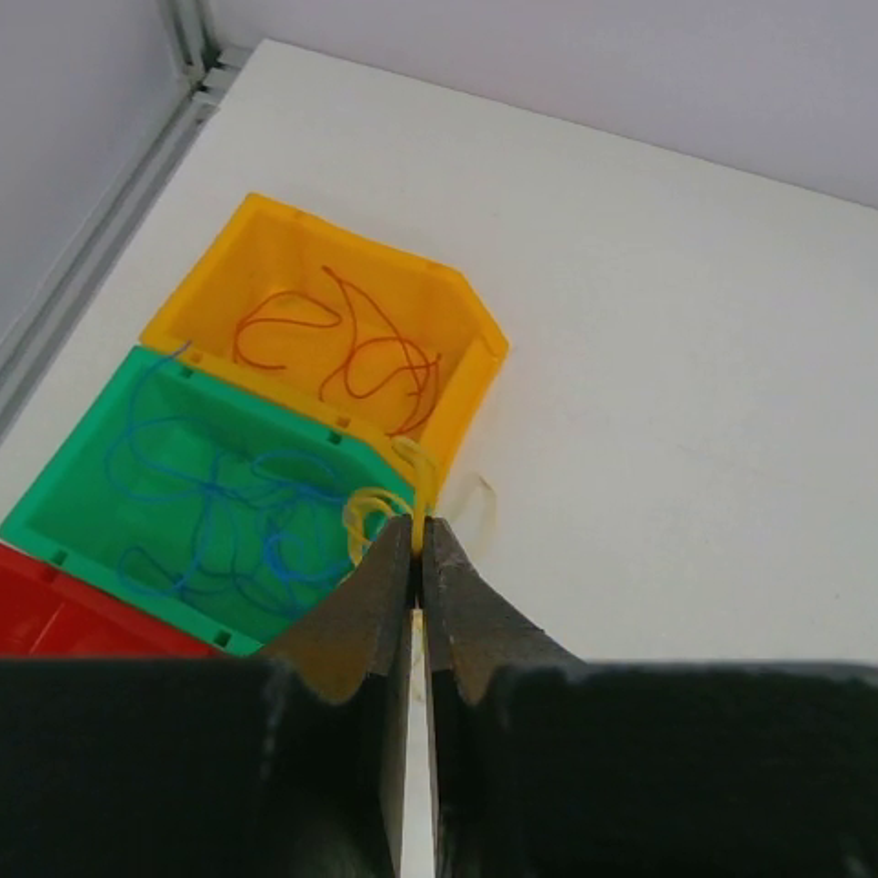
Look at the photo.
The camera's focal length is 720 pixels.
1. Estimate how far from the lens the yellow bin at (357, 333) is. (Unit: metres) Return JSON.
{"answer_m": 0.467}
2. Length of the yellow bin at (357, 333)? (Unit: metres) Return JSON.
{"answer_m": 0.177}
